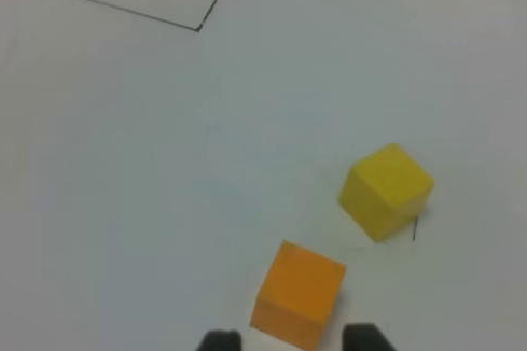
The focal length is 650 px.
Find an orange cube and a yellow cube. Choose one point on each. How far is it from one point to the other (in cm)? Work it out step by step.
Orange cube: at (300, 295), depth ≈ 35.9 cm
Yellow cube: at (386, 192), depth ≈ 40.9 cm
Offset across the image ≈ 8.0 cm
Depth offset = 40.9 - 35.9 = 5.0 cm
Straight-line distance = √(offset across the image² + depth offset²) = √(8.0² + 5.0²) = 9.4 cm
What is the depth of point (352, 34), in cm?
56.5
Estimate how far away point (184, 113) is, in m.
0.482
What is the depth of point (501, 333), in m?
0.110
